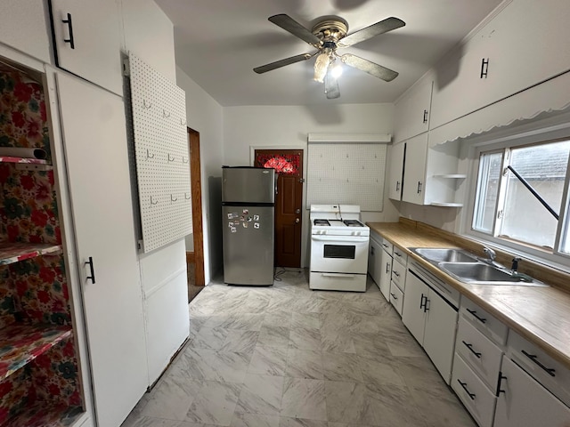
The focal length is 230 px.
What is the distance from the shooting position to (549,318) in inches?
42.8

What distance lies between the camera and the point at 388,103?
3467 millimetres

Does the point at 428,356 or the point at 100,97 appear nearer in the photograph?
the point at 100,97

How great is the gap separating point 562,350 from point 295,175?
3162 mm

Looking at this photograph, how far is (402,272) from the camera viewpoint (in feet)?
7.89

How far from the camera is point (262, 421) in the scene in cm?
144

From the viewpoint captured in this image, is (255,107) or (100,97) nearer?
(100,97)

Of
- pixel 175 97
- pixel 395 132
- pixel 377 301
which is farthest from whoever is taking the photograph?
pixel 395 132

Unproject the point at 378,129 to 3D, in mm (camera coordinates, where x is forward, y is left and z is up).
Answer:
(3529, -1418, 1270)

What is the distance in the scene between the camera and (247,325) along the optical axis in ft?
7.84

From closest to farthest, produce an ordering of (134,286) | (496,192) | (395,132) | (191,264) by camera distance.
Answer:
1. (134,286)
2. (496,192)
3. (395,132)
4. (191,264)

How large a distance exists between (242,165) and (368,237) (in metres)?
2.21

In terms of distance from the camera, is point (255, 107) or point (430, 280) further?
point (255, 107)

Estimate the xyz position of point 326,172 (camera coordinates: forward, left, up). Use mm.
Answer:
(3654, -647, 647)

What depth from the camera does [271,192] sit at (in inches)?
121

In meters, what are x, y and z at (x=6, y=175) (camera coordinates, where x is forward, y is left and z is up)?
(1.07, 1.28, 0.17)

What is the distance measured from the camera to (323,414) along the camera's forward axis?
1.48 meters

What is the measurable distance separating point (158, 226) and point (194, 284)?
6.62ft

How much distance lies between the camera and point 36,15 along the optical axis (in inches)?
33.9

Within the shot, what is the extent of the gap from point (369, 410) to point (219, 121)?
375 centimetres

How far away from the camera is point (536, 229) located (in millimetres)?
1706

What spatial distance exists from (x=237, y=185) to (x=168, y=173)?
1.43 metres

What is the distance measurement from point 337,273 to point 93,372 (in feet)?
8.24
